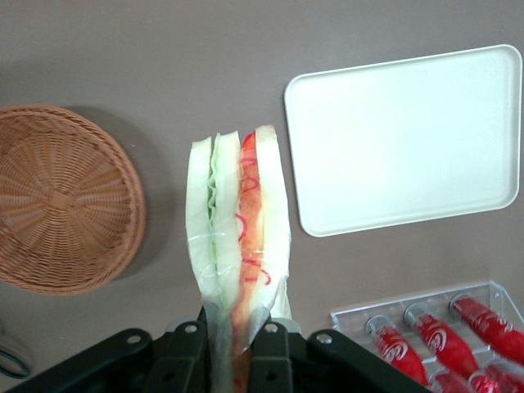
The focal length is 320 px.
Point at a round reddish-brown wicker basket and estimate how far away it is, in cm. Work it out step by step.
Location: (74, 205)
Edges: (72, 112), (72, 293)
Span in the image = 293 − 112 = 181 px
Real span ≈ 28.0 cm
Depth = focal length × real span / span in the image = 320 × 28.0 / 181 = 49.5 cm
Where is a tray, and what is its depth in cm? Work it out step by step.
Location: (404, 141)
Edges: (399, 61), (423, 220)
Span in the image = √((423 − 399)² + (220 − 61)²) = 161 px
Real span ≈ 26.6 cm
Depth = focal length × real span / span in the image = 320 × 26.6 / 161 = 52.9 cm
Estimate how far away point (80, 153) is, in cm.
49.5
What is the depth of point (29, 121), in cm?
46.1
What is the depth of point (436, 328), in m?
0.514
